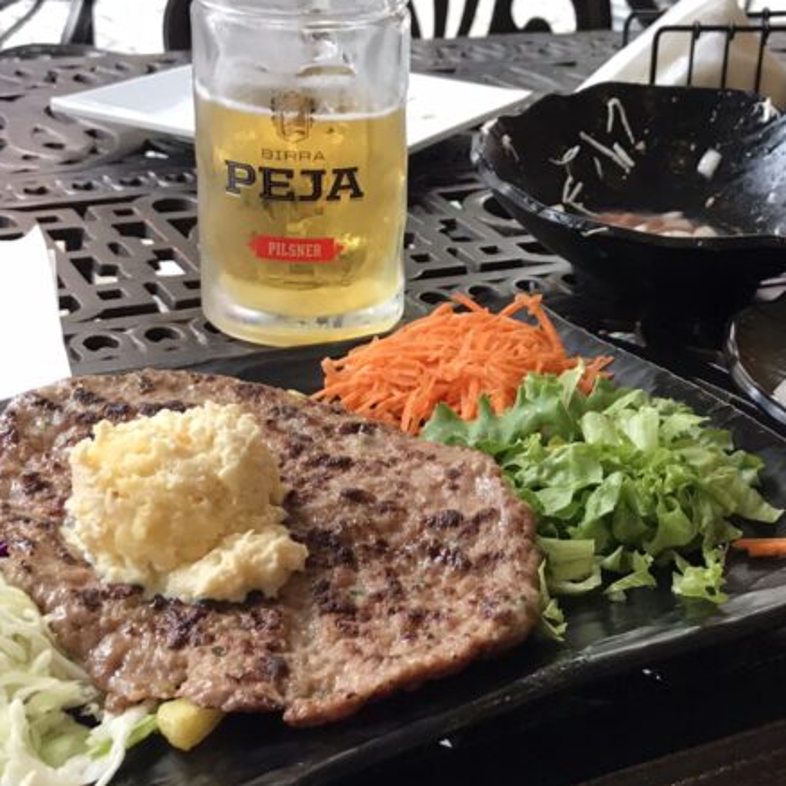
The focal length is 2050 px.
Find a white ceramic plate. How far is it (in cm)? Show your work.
Pixel: (178, 106)
Opposite edges: (51, 106), (532, 94)
Span in the image = √((532 − 51)² + (106 − 94)²) = 481 px
Actual span ≈ 24.6 cm
Depth = focal length × actual span / span in the image = 2050 × 24.6 / 481 = 104.8 cm
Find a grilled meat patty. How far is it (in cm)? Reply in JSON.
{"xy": [350, 596], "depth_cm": 61.5}
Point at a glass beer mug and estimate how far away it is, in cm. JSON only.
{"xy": [300, 121], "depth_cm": 78.8}
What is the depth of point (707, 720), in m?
0.60
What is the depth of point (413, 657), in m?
0.58
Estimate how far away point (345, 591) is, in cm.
61.7
